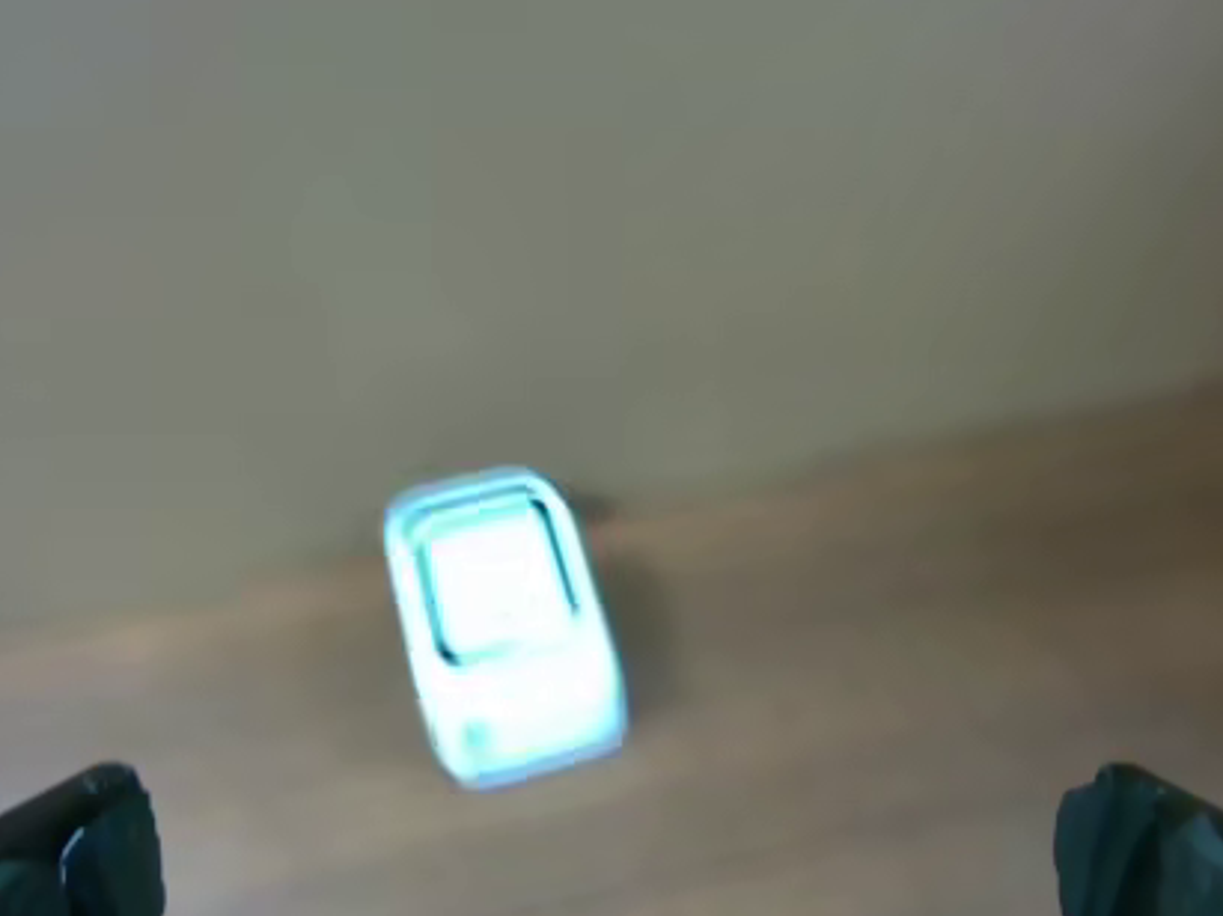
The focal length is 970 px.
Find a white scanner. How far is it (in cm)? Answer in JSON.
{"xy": [507, 629], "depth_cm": 45.9}
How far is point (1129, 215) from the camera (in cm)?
54.6
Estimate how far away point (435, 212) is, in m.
0.440
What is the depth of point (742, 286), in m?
0.514
